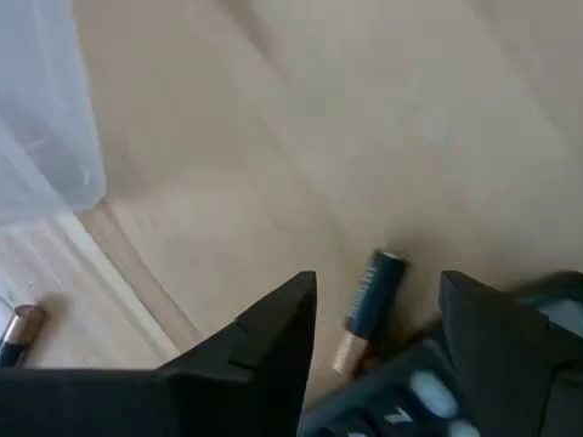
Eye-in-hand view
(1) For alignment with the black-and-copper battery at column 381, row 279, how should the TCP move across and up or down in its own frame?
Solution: Right 3 mm, down 21 mm.
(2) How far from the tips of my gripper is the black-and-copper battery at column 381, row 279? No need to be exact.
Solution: About 49 mm.
